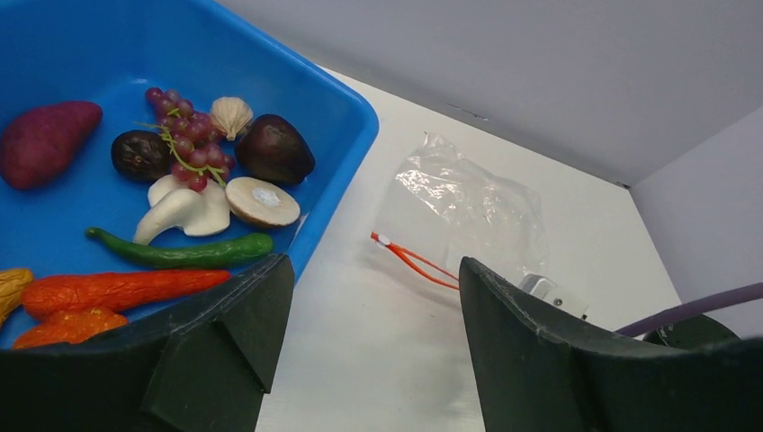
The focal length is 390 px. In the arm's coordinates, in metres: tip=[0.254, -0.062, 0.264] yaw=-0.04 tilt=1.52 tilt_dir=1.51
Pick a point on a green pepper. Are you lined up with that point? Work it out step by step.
Green pepper: pixel (180, 251)
Spot straight below the gripper: (249, 394)
Gap right in the picture ≈ -0.088 m
Gap up in the picture ≈ 0.104 m
Picture right, in the arm's axes = (cos(yaw), sin(yaw)) = (cos(-0.04), sin(-0.04)) = (0.999, -0.040)
Picture up, in the arm's axes = (-sin(yaw), cos(yaw)) = (0.040, 0.999)
Move = gap right × picture right + gap up × picture up = -0.088 × (0.999, -0.040) + 0.104 × (0.040, 0.999) = (-0.084, 0.107) m
Goal = tip + move = (0.254, -0.062) + (-0.084, 0.107) = (0.170, 0.045) m
Length of the move = √((-0.084)² + 0.107²) = 0.136 m
Lined up (within 0.02 m)? 0.136 ≥ 0.02, so no
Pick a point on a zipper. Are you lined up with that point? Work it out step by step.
Zipper: pixel (415, 261)
Spot straight below the gripper: (249, 394)
Gap right in the picture ≈ 0.172 m
Gap up in the picture ≈ 0.179 m
Picture right, in the arm's axes = (cos(yaw), sin(yaw)) = (cos(-0.04), sin(-0.04)) = (0.999, -0.040)
Picture up, in the arm's axes = (-sin(yaw), cos(yaw)) = (0.040, 0.999)
Move = gap right × picture right + gap up × picture up = 0.172 × (0.999, -0.040) + 0.179 × (0.040, 0.999) = (0.179, 0.172) m
Goal = tip + move = (0.254, -0.062) + (0.179, 0.172) = (0.433, 0.110) m
Length of the move = √(0.179² + 0.172²) = 0.248 m
Lined up (within 0.02 m)? 0.248 ≥ 0.02, so no
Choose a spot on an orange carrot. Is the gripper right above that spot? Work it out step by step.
Orange carrot: pixel (117, 288)
Spot straight below the gripper: (249, 394)
Gap right in the picture ≈ -0.121 m
Gap up in the picture ≈ 0.057 m
Picture right, in the arm's axes = (cos(yaw), sin(yaw)) = (cos(-0.04), sin(-0.04)) = (0.999, -0.040)
Picture up, in the arm's axes = (-sin(yaw), cos(yaw)) = (0.040, 0.999)
Move = gap right × picture right + gap up × picture up = -0.121 × (0.999, -0.040) + 0.057 × (0.040, 0.999) = (-0.119, 0.062) m
Goal = tip + move = (0.254, -0.062) + (-0.119, 0.062) = (0.135, 0.000) m
Length of the move = √((-0.119)² + 0.062²) = 0.134 m
Lined up (within 0.02 m)? 0.134 ≥ 0.02, so no
